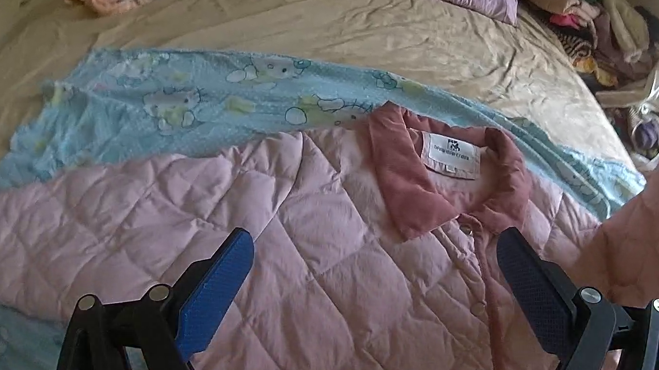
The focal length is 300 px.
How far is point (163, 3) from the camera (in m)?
0.547
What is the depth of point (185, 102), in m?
0.344
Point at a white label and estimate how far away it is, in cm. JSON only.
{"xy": [458, 155], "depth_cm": 39.1}
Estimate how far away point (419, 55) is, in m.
0.614
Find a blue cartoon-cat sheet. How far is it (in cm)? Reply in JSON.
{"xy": [138, 103], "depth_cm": 32.1}
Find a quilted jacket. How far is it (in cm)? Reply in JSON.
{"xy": [374, 338], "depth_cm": 21.3}
